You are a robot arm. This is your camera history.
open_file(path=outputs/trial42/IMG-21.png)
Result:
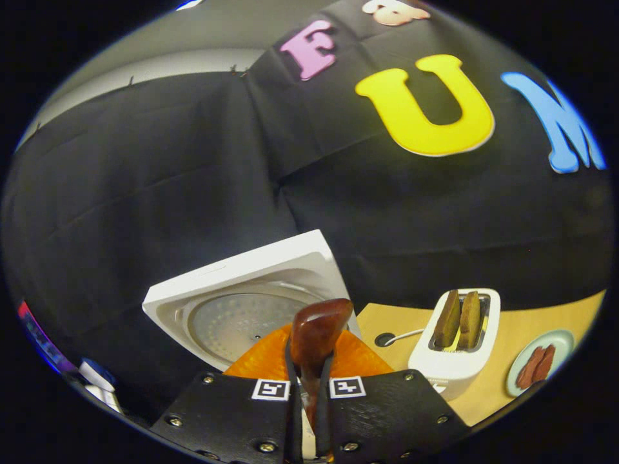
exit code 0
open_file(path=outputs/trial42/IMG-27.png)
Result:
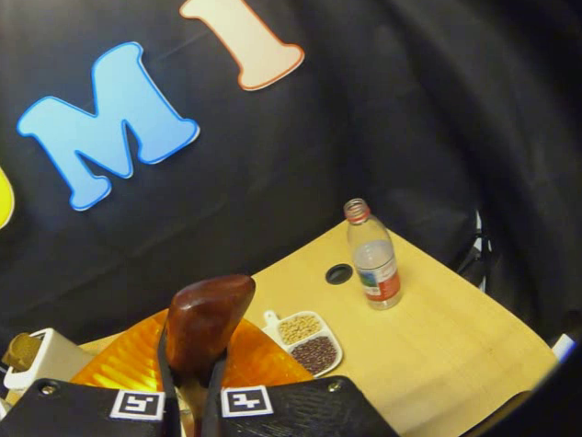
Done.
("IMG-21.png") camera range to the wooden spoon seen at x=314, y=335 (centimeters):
8.2
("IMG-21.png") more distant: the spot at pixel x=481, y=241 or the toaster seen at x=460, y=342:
spot at pixel x=481, y=241
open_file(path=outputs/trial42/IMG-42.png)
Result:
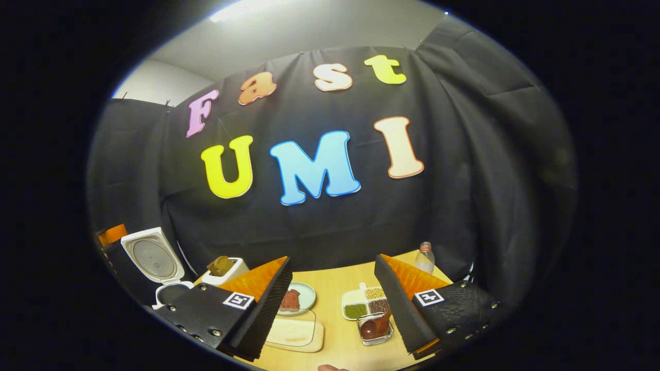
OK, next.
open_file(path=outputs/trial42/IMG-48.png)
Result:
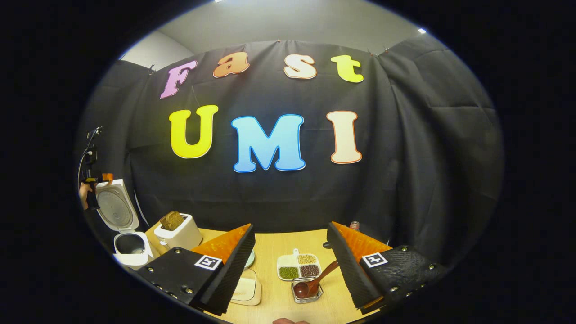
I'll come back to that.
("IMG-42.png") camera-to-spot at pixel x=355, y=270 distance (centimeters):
59.2
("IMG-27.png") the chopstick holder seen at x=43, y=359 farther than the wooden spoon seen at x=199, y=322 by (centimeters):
26.8
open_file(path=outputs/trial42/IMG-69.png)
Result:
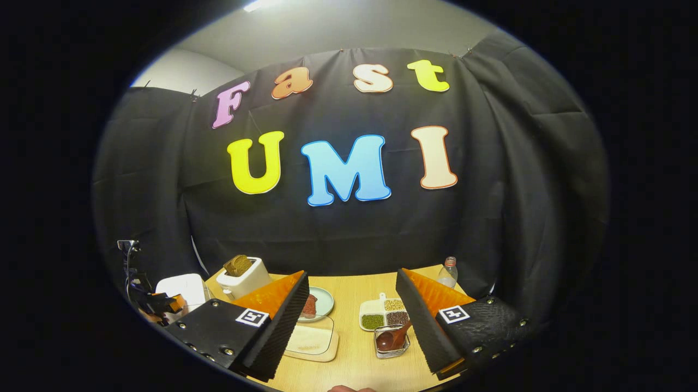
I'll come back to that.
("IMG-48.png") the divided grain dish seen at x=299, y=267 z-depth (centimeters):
38.0
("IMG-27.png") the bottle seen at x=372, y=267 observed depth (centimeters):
37.4
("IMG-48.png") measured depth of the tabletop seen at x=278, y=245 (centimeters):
53.3
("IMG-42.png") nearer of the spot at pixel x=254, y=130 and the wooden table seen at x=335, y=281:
wooden table seen at x=335, y=281
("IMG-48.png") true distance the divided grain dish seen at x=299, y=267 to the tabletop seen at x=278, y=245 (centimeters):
17.3
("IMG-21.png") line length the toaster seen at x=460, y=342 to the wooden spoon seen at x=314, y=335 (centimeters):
24.4
